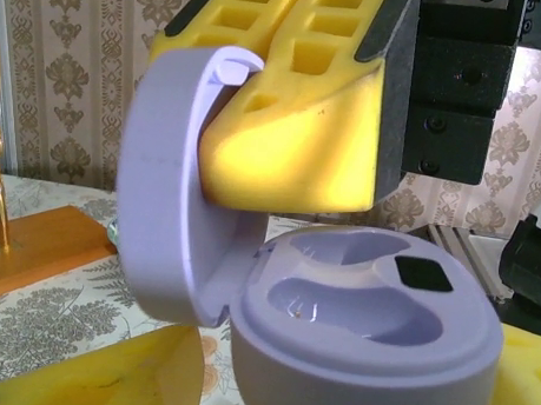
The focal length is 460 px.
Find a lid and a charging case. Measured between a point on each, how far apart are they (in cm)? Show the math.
Lid: pixel (187, 249), depth ≈ 6.9 cm
Charging case: pixel (397, 384), depth ≈ 5.4 cm
Difference in the image plane ≈ 3.2 cm
Depth difference = 6.9 - 5.4 = 1.5 cm
Distance = √(difference in the image plane² + depth difference²) = √(3.2² + 1.5²) = 3.5 cm
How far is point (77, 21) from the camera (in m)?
0.690
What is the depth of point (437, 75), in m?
0.139
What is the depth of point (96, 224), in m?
0.580
